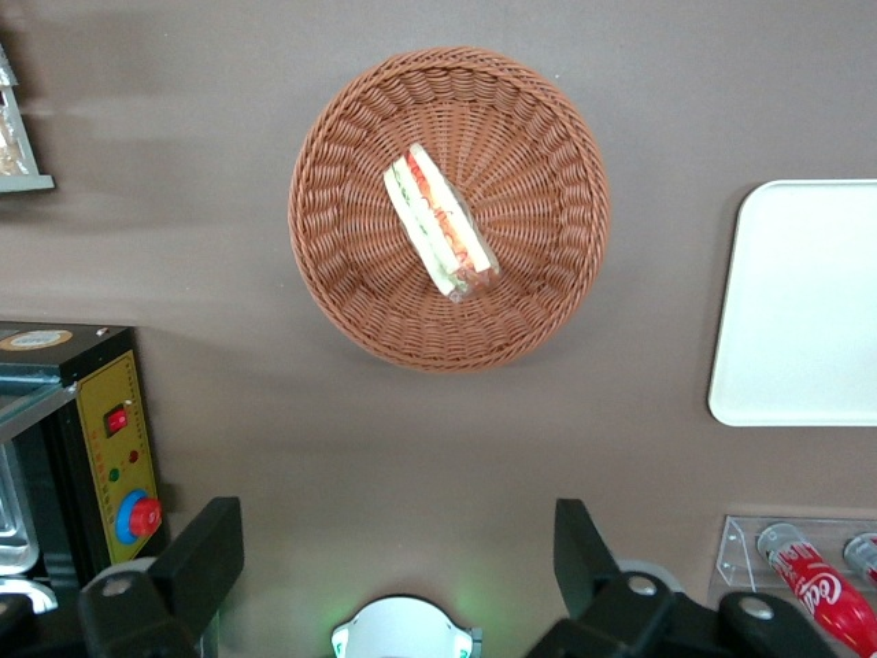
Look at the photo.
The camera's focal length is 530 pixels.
Input: Ignore everything else; how wide is the round reddish-brown basket at (344, 281)?
Output: Just about 292 mm.
Input: Tell me the distance between the camera and the red button at (147, 517).
Output: Roughly 607 mm.
